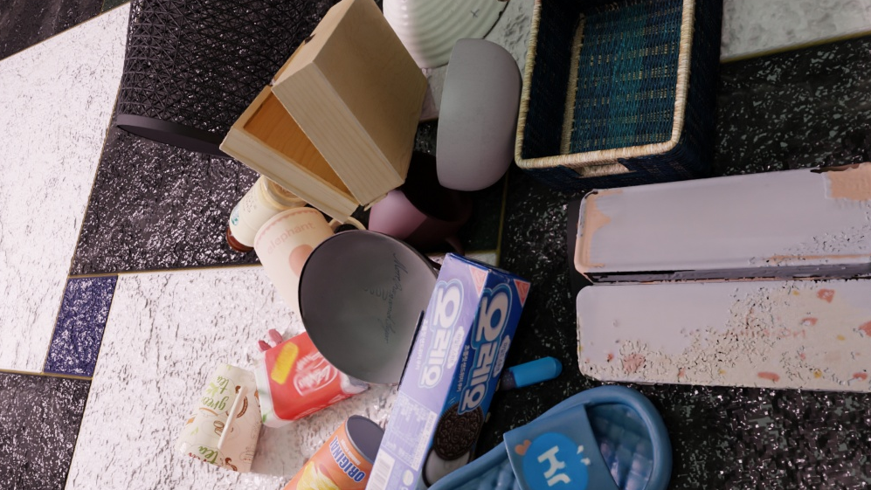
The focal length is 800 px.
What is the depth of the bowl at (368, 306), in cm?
74.4
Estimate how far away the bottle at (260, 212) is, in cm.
89.0
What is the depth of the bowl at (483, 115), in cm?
71.2
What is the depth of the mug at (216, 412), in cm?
82.3
